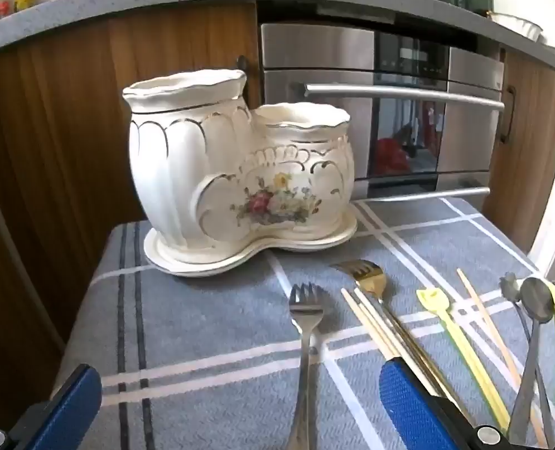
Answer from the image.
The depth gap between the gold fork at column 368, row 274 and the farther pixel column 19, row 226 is 219mm.
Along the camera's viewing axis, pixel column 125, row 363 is 192mm out.
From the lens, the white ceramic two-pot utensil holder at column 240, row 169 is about 222mm away.
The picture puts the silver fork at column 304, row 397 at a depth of 174mm.
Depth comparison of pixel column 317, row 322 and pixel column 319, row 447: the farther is pixel column 317, row 322.
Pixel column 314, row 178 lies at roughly 243mm from the camera.
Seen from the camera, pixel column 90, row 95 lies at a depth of 425mm.
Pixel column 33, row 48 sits 355mm from the camera.
